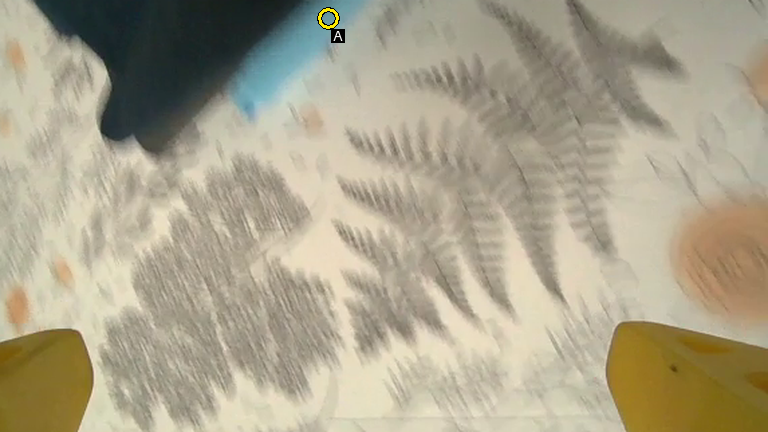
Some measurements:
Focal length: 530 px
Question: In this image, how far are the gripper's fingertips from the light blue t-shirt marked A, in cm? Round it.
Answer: 14 cm.

